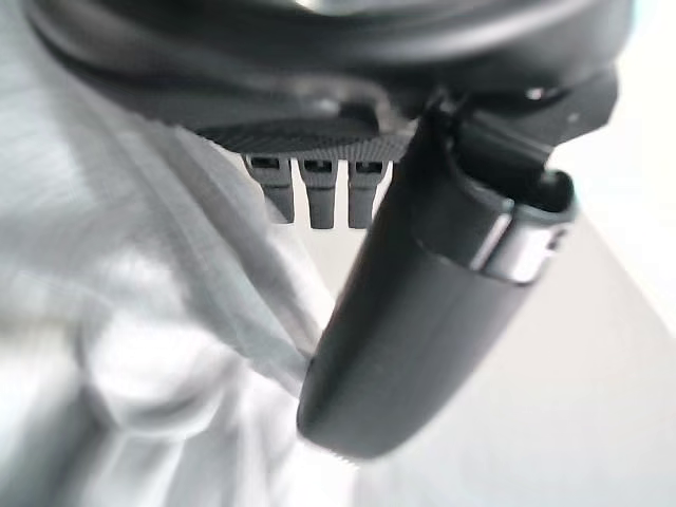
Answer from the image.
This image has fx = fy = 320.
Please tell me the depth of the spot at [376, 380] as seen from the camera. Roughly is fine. 0.08 m
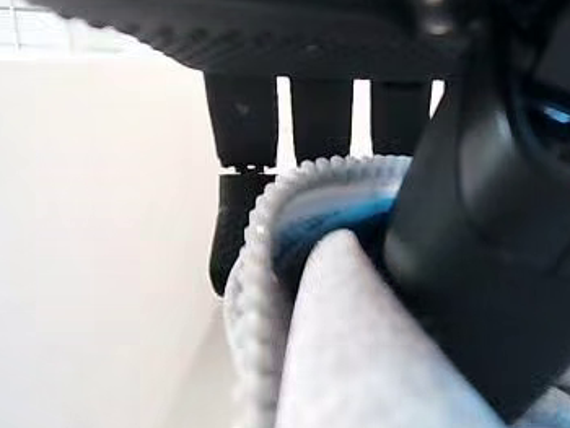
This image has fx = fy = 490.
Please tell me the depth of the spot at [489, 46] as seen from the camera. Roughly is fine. 0.06 m
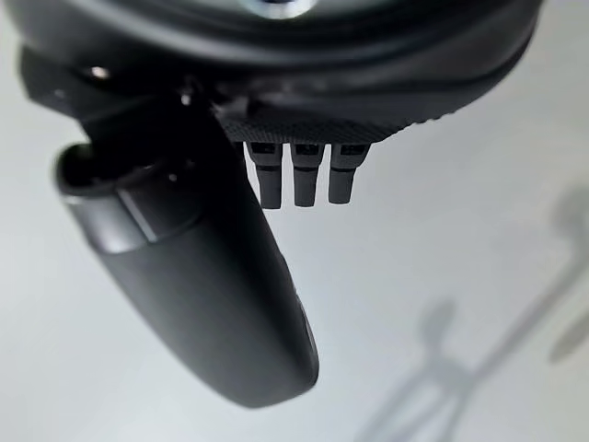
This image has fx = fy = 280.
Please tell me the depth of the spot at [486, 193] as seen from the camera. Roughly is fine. 0.38 m
